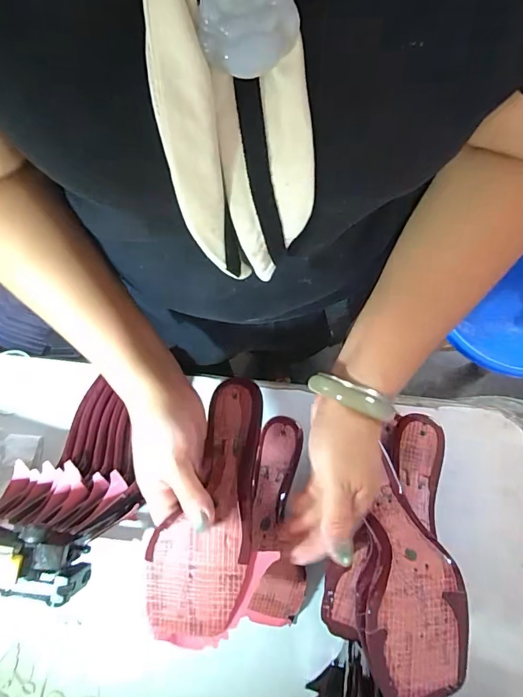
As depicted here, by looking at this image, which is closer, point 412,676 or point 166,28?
point 166,28

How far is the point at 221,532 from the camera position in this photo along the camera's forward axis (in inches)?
13.22

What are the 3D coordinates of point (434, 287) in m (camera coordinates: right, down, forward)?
(0.126, -0.044, 0.311)

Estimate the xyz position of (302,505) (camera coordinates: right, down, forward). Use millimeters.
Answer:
(37, 141, 383)

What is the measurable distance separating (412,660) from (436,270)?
0.986 ft

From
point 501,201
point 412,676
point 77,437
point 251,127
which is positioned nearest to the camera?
point 251,127

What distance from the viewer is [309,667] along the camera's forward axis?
474mm

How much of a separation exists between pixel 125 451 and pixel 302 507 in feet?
0.67

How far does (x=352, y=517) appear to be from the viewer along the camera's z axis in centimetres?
31.5

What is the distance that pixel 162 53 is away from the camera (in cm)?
13.9

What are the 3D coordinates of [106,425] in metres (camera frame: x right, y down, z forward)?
(-0.171, 0.084, 0.470)

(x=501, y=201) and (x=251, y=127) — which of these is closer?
(x=251, y=127)

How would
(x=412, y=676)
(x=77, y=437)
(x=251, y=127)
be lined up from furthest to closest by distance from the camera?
(x=77, y=437)
(x=412, y=676)
(x=251, y=127)

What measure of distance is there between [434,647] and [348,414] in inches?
7.82

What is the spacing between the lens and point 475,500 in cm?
50.8

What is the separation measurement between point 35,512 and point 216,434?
7.91 inches

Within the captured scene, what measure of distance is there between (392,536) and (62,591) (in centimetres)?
27.9

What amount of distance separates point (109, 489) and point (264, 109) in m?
0.38

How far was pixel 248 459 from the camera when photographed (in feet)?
1.25

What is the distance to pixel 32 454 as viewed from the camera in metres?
0.53

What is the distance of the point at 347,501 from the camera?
31.4cm

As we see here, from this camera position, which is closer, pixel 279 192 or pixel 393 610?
pixel 279 192

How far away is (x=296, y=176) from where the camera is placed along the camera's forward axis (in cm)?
17.5
